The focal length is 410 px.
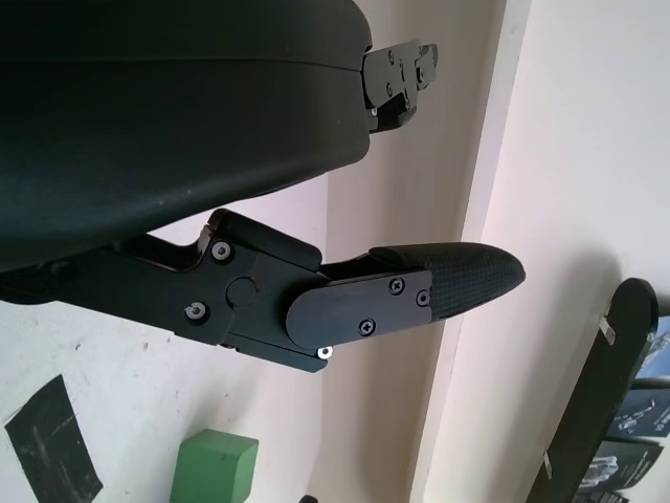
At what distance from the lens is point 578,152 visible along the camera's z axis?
379mm

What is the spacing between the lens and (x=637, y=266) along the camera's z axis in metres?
0.431

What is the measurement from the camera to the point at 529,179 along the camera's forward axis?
39.4cm

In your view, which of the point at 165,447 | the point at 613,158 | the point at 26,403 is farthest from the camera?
the point at 613,158

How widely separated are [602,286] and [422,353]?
0.698 feet

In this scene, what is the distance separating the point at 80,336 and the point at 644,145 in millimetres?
463

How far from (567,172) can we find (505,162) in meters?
0.062

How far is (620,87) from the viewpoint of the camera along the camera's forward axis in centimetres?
35.3

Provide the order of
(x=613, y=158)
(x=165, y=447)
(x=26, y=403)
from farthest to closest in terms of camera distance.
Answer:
(x=613, y=158)
(x=165, y=447)
(x=26, y=403)

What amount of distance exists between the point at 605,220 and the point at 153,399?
431 millimetres

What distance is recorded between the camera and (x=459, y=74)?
36.9 centimetres

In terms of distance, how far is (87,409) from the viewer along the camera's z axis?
0.181 meters

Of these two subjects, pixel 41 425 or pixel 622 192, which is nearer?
pixel 41 425

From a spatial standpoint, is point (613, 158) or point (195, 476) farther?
point (613, 158)

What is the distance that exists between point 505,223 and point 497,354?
6.93 inches

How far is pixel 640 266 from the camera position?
1.414 feet

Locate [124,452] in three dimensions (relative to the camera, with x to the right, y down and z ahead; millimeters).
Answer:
(-107, 104, 207)

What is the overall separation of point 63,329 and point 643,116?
0.461m

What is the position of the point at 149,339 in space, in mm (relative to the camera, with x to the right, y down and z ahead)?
(-95, 47, 210)

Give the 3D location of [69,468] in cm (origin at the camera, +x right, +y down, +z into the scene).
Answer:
(-11.5, 9.6, 17.6)

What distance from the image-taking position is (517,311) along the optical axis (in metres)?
0.467

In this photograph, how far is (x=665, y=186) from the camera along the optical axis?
0.391 metres

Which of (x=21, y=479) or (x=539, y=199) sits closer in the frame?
(x=21, y=479)
